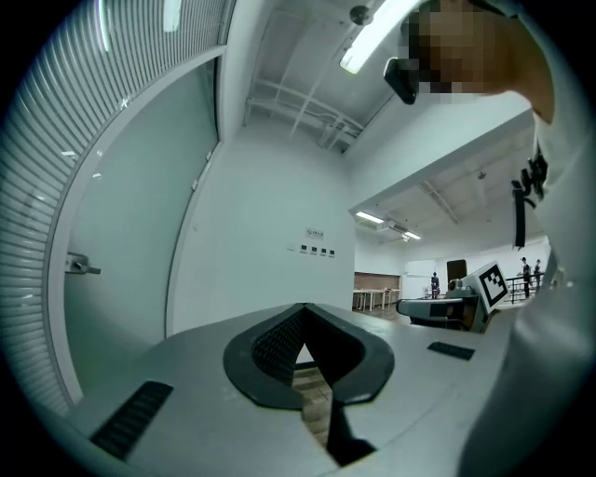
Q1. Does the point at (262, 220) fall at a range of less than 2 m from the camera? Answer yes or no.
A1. Yes.

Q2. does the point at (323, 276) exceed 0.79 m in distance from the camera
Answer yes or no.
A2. Yes.

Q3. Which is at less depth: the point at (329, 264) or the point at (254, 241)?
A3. The point at (254, 241).

